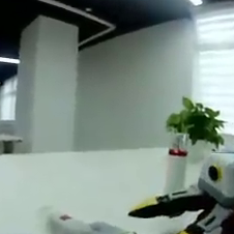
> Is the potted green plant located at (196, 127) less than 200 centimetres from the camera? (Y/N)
Y
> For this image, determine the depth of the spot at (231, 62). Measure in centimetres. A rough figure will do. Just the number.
241
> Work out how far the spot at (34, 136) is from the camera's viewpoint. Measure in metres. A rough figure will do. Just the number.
2.79
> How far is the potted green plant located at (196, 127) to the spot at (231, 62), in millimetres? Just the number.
1775
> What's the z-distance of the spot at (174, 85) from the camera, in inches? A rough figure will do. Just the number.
115
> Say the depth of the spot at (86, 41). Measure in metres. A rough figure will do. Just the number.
4.05
